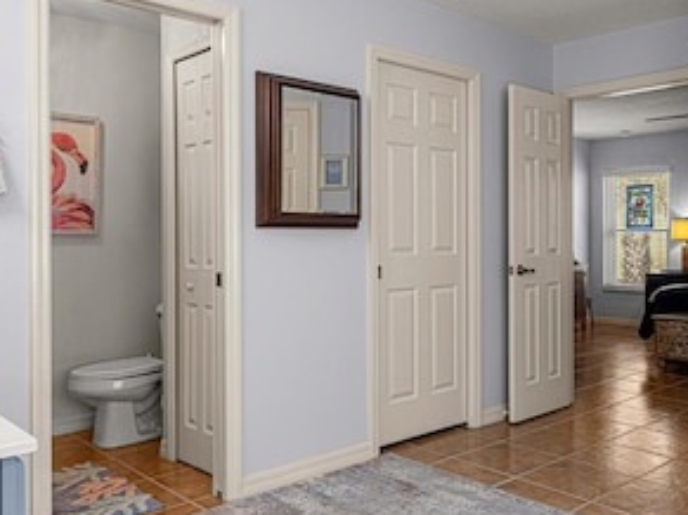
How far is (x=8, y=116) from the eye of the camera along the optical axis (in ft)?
8.80

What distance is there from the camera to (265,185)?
11.1 ft

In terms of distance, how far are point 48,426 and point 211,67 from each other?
1.73 m

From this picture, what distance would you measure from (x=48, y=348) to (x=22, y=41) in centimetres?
112

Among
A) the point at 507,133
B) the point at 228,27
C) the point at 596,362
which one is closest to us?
the point at 228,27

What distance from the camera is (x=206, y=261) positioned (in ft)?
12.1

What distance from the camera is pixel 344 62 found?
373 centimetres

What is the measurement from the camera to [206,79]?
366cm

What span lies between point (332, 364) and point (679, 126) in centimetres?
650

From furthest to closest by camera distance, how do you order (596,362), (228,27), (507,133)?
(596,362) → (507,133) → (228,27)

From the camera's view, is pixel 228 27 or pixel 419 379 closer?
pixel 228 27

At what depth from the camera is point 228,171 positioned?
10.8 ft

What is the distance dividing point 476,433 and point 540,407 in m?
0.60

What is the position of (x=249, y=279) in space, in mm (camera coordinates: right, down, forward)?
(-421, 96, 3404)

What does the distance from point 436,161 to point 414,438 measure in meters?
1.62

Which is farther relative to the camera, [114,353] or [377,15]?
[114,353]

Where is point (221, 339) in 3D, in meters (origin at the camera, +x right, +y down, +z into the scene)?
(-0.54, 0.36, 3.39)

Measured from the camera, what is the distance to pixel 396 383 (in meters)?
4.08

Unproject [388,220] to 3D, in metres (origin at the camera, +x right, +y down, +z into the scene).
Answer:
(0.26, -0.21, 3.99)

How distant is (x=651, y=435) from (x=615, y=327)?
5069 millimetres

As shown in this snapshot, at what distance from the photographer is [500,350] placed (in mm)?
4629

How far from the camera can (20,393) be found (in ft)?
8.99
